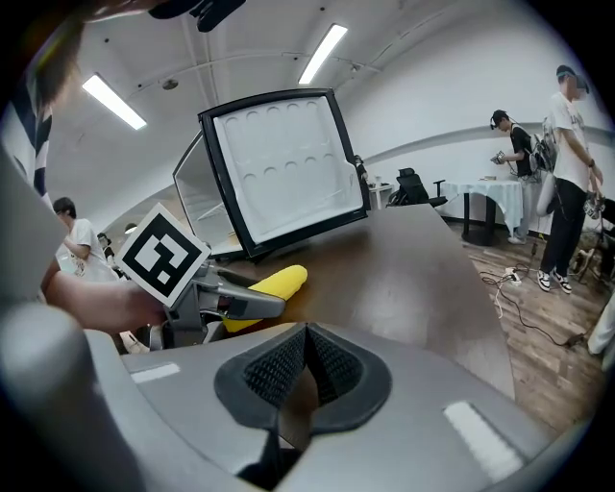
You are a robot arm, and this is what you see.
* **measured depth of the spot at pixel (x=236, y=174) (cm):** 34.6
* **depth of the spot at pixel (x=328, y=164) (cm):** 40.9
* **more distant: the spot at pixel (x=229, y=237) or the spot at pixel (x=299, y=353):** spot at pixel (x=229, y=237)
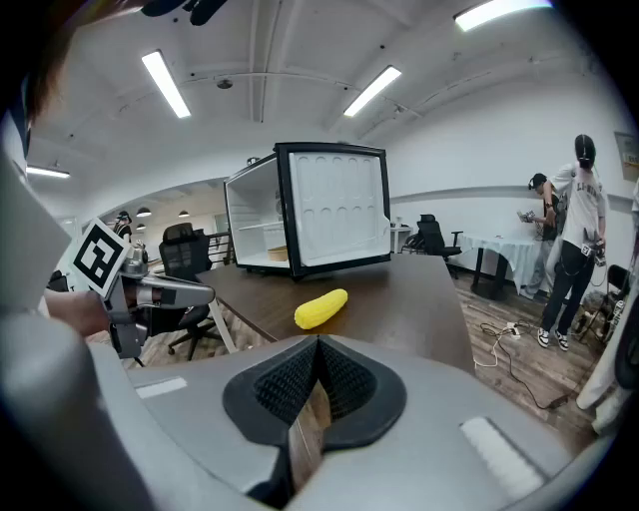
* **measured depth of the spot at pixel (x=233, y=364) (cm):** 6.3
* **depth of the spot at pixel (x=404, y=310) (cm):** 31.3
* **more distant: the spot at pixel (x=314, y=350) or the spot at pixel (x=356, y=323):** spot at pixel (x=356, y=323)
